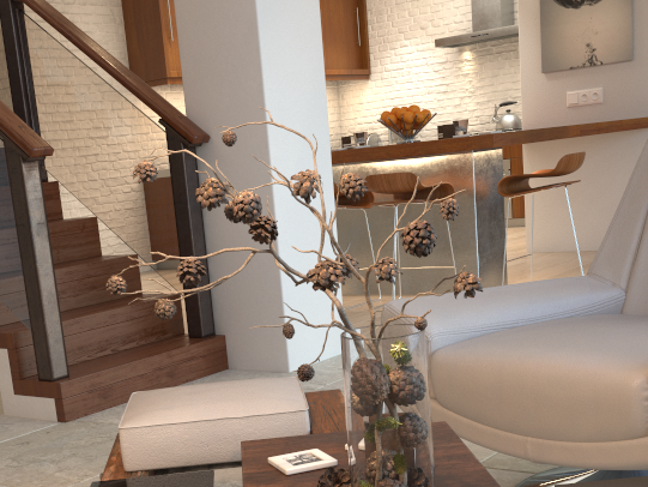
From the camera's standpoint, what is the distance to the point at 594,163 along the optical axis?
8077mm

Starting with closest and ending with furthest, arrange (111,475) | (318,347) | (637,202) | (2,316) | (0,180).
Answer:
(111,475) → (637,202) → (0,180) → (2,316) → (318,347)

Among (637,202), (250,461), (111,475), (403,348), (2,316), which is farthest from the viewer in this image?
(2,316)

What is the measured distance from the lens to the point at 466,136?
6359mm

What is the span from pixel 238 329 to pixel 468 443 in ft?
5.57

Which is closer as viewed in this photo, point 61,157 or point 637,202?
point 637,202

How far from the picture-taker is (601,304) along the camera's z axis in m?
2.91

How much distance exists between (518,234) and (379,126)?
2.82m

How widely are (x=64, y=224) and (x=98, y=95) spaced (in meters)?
0.62

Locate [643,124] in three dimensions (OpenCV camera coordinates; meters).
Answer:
(2.14, -0.77, 7.56)

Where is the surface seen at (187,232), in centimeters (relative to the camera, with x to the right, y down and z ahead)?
(-61, -5, 467)

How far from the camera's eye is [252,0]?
445 cm

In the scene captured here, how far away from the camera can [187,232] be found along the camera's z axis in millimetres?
4672

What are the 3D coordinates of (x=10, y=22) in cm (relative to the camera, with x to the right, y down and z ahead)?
(-152, -106, 517)

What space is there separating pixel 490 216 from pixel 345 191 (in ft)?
17.0

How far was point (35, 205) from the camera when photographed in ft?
12.9

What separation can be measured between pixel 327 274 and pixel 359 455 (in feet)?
0.84

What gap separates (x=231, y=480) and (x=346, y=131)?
9.71 m

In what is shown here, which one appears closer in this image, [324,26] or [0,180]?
[0,180]

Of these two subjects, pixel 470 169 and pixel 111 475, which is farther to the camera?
pixel 470 169

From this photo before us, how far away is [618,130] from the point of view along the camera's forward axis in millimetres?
7191

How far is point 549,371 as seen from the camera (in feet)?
7.61

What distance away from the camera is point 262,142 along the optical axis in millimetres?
4496
